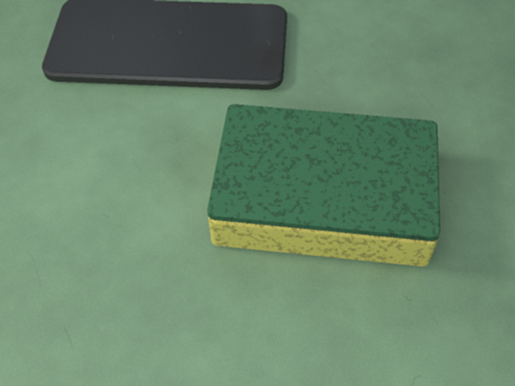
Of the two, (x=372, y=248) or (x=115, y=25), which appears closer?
(x=372, y=248)

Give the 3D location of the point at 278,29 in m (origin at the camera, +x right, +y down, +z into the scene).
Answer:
(0.014, -0.107, 0.454)

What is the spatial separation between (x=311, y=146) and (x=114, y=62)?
0.493 ft

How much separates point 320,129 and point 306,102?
2.28 inches

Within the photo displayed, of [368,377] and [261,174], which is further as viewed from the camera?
[261,174]

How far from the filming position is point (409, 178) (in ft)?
1.164

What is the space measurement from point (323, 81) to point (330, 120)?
6.8 cm

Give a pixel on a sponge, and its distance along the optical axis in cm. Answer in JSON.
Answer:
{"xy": [327, 185], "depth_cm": 35.3}

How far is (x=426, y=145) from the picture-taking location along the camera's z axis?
0.367 meters

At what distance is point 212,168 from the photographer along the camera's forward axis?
401mm

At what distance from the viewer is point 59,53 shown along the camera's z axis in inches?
17.51

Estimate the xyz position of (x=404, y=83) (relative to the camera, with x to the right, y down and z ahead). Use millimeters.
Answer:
(92, -69, 436)

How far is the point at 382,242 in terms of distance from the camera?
0.346m

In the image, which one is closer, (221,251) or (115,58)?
(221,251)

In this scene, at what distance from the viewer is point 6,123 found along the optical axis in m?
0.423

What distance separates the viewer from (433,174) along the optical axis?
0.356 metres

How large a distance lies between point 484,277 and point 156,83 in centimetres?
22.5

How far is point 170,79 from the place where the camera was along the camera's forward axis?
432mm
